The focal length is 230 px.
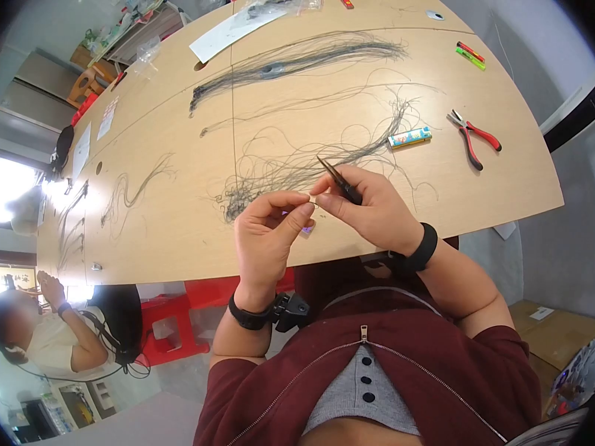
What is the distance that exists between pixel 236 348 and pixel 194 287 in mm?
462

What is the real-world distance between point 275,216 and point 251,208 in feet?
0.135

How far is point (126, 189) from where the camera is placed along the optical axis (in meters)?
0.474

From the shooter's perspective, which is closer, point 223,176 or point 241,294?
point 241,294

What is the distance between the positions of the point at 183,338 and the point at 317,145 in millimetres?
1120

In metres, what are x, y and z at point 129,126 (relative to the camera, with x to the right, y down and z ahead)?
(-0.516, -0.307, 0.519)

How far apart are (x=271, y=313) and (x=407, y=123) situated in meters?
0.367

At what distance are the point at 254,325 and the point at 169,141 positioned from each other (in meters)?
0.442

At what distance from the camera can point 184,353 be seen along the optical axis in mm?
888

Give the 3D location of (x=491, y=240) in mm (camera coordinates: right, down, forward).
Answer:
(843, 69, 720)

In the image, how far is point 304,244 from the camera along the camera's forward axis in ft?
1.138

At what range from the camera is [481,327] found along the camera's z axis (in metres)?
0.196

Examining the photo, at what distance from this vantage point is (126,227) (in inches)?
17.86

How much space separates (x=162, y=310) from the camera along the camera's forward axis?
100.3 cm

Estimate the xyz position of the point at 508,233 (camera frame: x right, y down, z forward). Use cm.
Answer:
(93.4, 3.5, 68.3)

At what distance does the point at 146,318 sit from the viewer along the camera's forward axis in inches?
40.09

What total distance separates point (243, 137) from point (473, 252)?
3.091ft

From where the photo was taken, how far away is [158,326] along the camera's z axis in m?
1.178

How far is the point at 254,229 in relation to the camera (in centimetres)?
22.0
